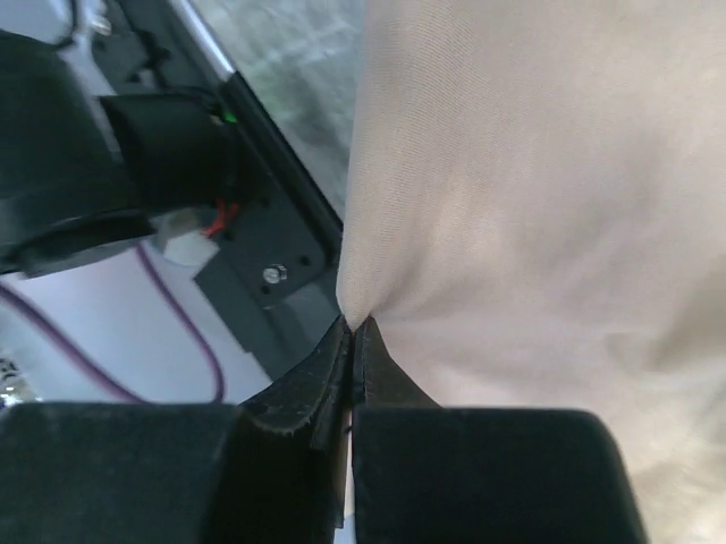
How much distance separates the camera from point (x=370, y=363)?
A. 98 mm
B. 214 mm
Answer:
A
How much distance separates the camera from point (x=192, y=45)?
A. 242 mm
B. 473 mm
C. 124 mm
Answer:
A
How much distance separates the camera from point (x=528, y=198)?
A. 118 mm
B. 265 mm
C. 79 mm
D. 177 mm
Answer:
D
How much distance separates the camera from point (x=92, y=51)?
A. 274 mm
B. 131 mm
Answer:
A
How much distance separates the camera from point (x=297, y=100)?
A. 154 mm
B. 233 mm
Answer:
B
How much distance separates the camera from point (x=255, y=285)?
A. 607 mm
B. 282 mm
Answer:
B
